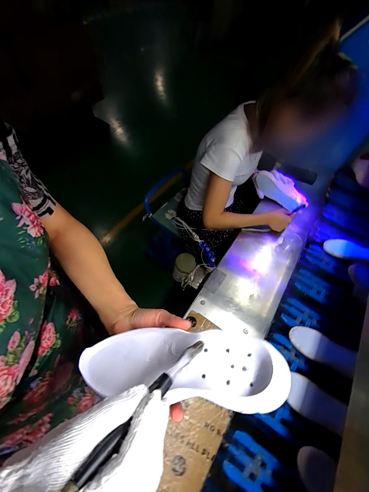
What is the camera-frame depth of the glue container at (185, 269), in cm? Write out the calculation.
Opposite edges: (181, 253), (181, 282)
Actual size parallel to the image plane ~ 10.6 cm
Apparent size = 282 - 253 = 29 px
Focal length ~ 210 px
Distance = focal length * actual size / apparent size = 210 * 10.6 / 29 = 76.8 cm
